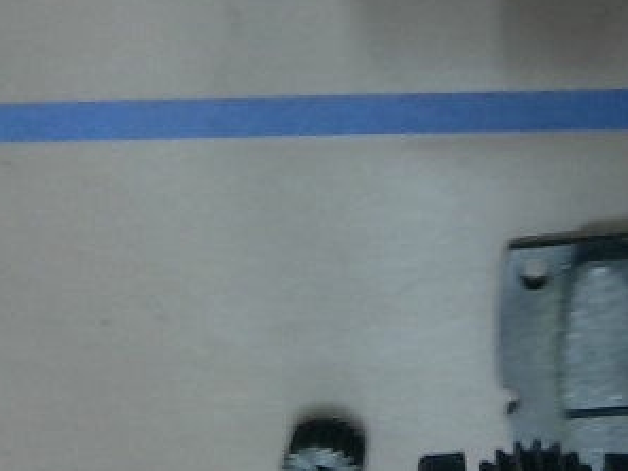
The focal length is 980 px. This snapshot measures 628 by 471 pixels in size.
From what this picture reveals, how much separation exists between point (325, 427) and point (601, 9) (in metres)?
0.132

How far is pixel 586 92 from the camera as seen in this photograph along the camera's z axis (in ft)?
0.704

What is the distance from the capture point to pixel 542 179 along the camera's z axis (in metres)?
0.226

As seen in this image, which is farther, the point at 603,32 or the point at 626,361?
the point at 626,361

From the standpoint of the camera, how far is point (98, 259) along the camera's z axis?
0.852 feet

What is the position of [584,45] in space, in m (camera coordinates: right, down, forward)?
(0.059, -0.042, 0.209)

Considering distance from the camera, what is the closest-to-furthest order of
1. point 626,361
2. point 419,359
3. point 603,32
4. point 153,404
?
point 603,32, point 626,361, point 419,359, point 153,404

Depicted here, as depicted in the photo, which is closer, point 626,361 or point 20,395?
point 626,361

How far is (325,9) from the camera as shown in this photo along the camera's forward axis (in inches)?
8.55

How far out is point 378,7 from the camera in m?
0.215

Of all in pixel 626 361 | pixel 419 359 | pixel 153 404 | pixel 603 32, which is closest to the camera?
pixel 603 32

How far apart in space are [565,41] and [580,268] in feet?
0.175

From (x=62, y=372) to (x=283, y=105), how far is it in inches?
4.00

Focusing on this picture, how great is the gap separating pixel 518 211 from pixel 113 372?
0.118m

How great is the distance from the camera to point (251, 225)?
0.810ft

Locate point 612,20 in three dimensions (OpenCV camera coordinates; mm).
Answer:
(65, -47, 206)

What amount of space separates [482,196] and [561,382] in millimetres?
52

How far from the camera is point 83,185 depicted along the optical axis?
25.0 cm

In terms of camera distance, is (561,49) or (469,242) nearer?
(561,49)

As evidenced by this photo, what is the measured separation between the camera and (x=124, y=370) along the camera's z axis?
27.5 centimetres

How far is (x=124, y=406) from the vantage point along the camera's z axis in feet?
0.923

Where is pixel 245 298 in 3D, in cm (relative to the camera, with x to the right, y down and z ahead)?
(-1.7, 1.6, 25.8)

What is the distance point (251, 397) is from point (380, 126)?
8.8 cm
